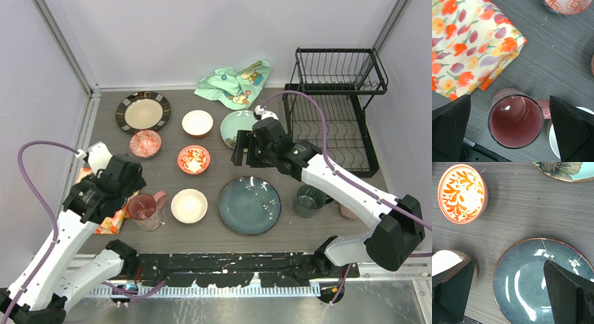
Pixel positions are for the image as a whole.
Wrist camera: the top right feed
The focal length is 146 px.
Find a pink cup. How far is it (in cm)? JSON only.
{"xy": [516, 121], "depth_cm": 32.2}
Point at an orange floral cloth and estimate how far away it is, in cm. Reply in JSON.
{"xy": [453, 44], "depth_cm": 28.5}
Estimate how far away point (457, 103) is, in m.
0.118
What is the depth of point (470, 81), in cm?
29.3
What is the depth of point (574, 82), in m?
0.353
